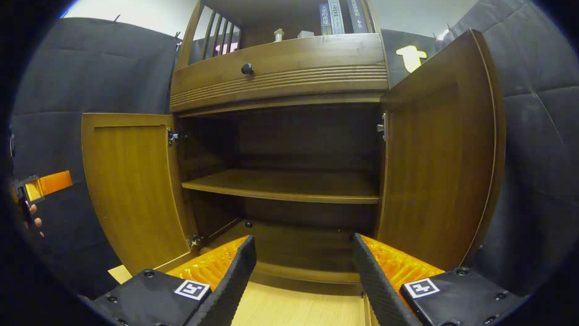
- the spot at pixel (332,259) depth from viewpoint: 21.0 in
- dist the spot at pixel (244,145) to the spot at pixel (332,259): 21.9 in
- the spot at pixel (210,49) depth from viewpoint: 22.4 in
- the spot at pixel (223,251) depth from viewpoint: 4.5 in
- sensor-to-spot at pixel (316,20) distance: 23.0 in
